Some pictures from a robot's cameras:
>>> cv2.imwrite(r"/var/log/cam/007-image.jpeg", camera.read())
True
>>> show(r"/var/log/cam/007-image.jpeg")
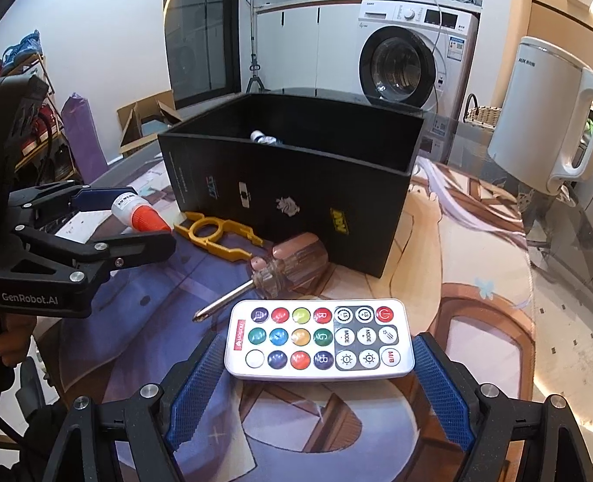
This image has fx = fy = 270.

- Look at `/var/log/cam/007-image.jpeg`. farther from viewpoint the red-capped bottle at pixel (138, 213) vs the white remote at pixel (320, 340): the red-capped bottle
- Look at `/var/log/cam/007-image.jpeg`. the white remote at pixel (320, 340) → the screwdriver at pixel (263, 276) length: 0.046 metres
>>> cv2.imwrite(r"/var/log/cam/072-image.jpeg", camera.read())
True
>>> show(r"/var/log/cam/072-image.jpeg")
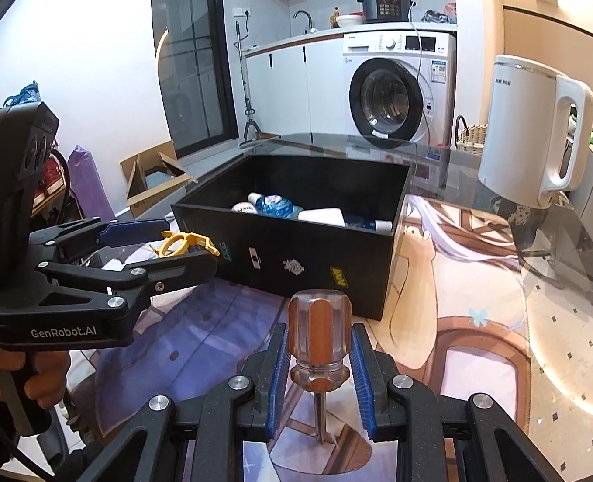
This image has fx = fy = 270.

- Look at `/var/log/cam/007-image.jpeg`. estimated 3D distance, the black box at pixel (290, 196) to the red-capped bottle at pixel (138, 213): 0.102 metres
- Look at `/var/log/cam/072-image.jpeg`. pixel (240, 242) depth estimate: 0.192 metres
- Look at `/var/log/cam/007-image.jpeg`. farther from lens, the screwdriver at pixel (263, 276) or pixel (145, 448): the screwdriver at pixel (263, 276)
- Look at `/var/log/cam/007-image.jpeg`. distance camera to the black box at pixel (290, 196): 0.153 metres
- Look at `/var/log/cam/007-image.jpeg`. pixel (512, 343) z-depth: 0.119 metres
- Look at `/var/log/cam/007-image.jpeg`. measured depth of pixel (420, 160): 0.286 metres
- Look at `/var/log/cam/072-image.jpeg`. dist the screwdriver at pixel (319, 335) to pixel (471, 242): 0.218 metres
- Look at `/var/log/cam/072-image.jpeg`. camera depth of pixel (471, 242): 0.234 metres
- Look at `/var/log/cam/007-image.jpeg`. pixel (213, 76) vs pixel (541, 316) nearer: pixel (541, 316)
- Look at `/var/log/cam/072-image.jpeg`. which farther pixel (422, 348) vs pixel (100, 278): pixel (422, 348)
